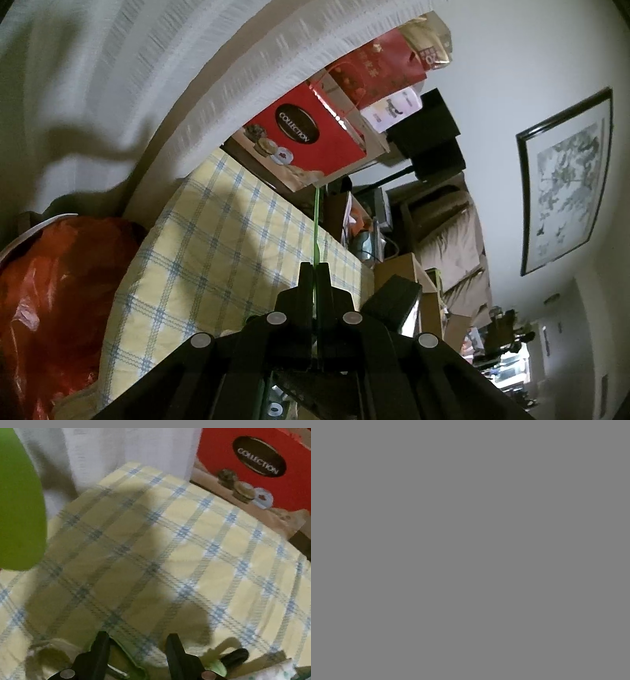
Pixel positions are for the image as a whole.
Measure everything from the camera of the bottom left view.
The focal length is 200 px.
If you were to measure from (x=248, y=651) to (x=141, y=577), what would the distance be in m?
0.09

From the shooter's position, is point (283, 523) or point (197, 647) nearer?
point (197, 647)

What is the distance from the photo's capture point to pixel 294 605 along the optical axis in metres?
0.14

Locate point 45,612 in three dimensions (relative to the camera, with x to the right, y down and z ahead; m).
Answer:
(-0.077, 0.039, 0.120)

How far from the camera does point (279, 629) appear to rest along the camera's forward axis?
0.417 feet

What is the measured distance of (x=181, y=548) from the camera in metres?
0.16

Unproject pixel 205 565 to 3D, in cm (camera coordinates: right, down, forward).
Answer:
(3.9, 0.8, 15.0)

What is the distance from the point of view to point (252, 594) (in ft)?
0.46

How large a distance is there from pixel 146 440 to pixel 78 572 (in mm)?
226

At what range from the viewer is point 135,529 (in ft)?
0.54

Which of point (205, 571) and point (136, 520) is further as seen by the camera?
point (136, 520)

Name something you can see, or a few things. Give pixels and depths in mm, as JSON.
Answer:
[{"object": "checked cloth", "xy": [174, 552], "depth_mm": 155}]

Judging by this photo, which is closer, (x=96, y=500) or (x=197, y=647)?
(x=197, y=647)

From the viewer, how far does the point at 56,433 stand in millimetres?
172

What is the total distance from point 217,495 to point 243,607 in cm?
38.6

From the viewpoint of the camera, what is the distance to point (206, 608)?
13.2cm

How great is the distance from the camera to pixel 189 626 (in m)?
0.12

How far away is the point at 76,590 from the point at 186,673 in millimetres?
94
